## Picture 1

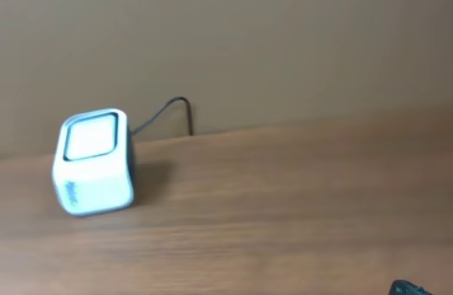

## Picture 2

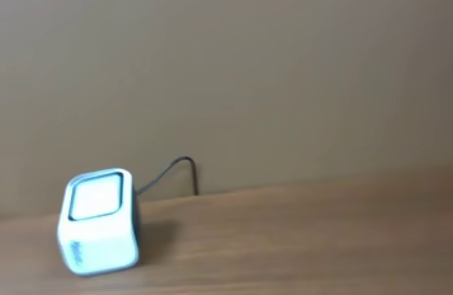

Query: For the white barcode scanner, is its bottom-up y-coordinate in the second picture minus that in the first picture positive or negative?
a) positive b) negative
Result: b) negative
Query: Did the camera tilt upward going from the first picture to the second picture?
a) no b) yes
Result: b) yes
